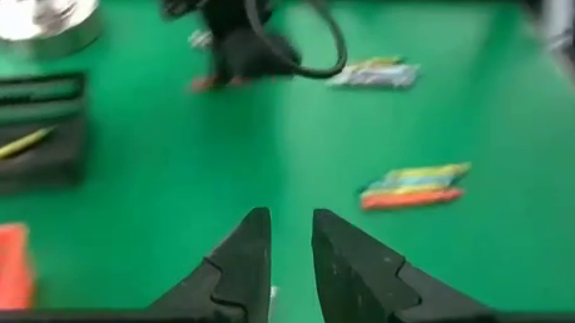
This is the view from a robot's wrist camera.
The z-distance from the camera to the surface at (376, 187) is 37.4cm.
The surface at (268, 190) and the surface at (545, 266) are 23.5cm apart.
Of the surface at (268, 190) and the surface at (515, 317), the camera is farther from the surface at (268, 190).
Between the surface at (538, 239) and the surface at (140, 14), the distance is 51.9cm.
